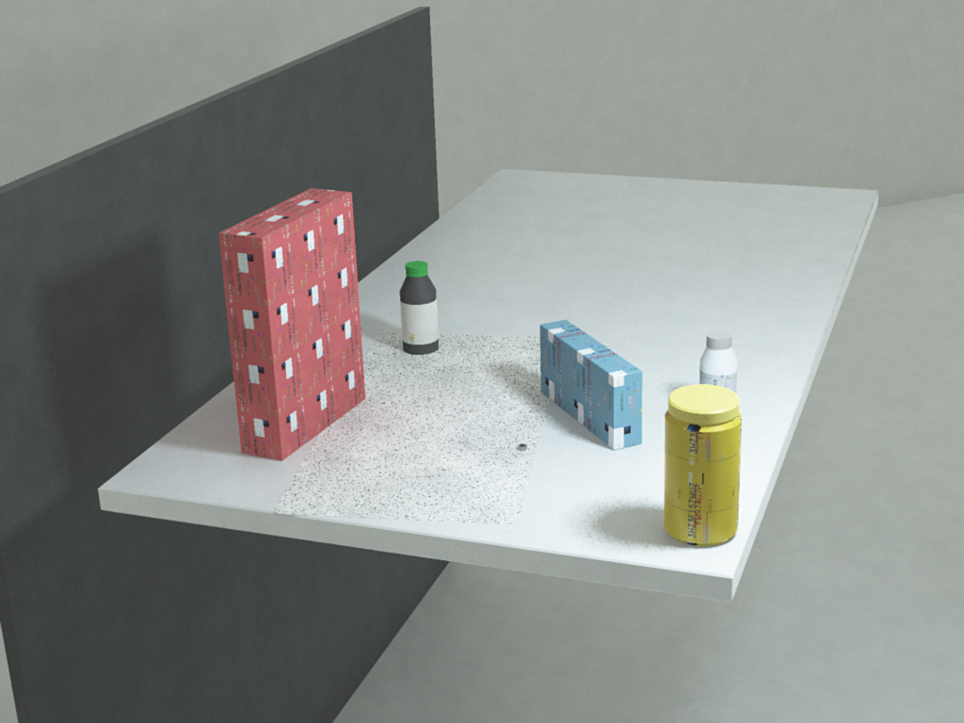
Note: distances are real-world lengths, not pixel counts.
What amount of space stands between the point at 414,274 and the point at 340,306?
0.695ft

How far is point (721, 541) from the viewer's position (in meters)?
1.509

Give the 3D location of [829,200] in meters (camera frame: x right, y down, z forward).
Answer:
(0.613, -0.284, 2.641)

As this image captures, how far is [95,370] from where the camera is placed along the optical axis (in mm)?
1902

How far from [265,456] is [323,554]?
92.3 cm

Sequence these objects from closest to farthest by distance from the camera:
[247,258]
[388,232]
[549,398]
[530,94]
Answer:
[247,258]
[549,398]
[388,232]
[530,94]

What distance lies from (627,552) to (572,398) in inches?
13.09

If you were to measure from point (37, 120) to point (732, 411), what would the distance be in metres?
3.265

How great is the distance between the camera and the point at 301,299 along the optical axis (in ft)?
5.631

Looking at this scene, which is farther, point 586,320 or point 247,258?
point 586,320

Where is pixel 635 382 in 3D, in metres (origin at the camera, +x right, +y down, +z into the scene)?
(0.175, 0.024, 1.704)

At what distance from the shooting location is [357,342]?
1.847 m

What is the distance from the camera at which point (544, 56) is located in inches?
191.35

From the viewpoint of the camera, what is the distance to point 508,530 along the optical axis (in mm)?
1555

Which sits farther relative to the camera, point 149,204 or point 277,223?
point 149,204

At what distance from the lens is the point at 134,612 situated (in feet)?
6.713

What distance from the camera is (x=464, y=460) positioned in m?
1.712
